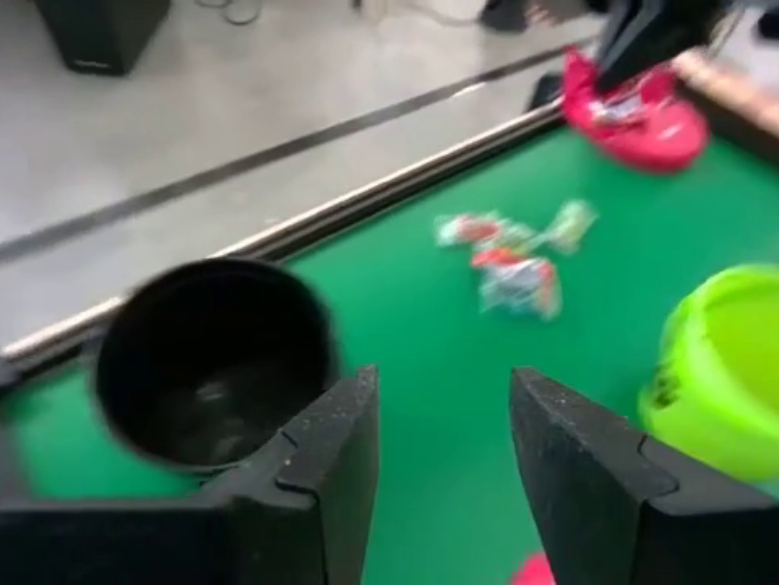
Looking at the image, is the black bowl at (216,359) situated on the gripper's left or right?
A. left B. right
A
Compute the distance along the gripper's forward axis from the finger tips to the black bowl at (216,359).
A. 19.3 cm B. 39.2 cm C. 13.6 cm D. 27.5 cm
D
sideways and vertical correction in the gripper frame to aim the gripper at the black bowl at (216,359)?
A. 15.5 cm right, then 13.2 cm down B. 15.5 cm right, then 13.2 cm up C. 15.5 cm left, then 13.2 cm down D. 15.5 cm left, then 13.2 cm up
C
